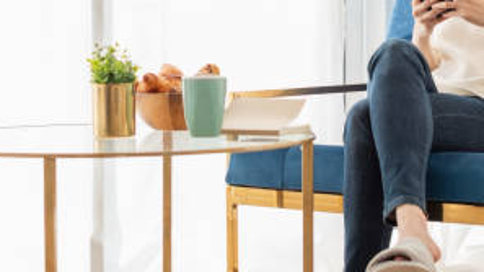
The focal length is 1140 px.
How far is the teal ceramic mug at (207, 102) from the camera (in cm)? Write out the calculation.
Endpoints: (204, 74), (204, 137)
Physical size ≈ 11.4 cm
Apparent size = 137 − 74 = 63 px
Depth = focal length × physical size ÷ apparent size = 1140 × 11.4 ÷ 63 = 206.3 cm
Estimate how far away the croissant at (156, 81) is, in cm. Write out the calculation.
Endpoints: (136, 84), (174, 84)
Physical size ≈ 7.4 cm
Apparent size = 174 − 136 = 38 px
Depth = focal length × physical size ÷ apparent size = 1140 × 7.4 ÷ 38 = 222.0 cm
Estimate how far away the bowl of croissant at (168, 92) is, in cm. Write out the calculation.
Endpoints: (141, 75), (218, 75)
Physical size ≈ 14.9 cm
Apparent size = 218 − 141 = 77 px
Depth = focal length × physical size ÷ apparent size = 1140 × 14.9 ÷ 77 = 220.6 cm
